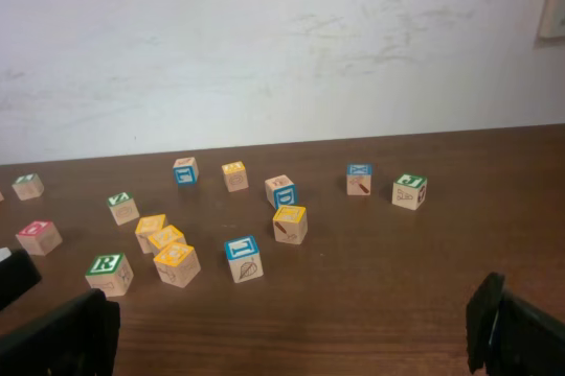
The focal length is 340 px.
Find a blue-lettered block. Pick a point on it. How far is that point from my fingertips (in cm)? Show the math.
Where the fingertips would meet: pixel (274, 311), depth ≈ 9.5 cm
Blue-lettered block: pixel (186, 171), depth ≈ 53.1 cm
Forward = object depth - fingertip depth = 53.1 - 9.5 = 43.6 cm
Right of the fingertips ≈ -13.8 cm
Down from the fingertips ≈ -5.8 cm
Straight-line distance = √(forward² + right² + down²) = √(43.6² + (-13.8)² + (-5.8)²) = 46.1 cm
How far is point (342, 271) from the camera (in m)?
0.338
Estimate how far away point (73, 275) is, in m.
0.380
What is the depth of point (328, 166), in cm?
53.7
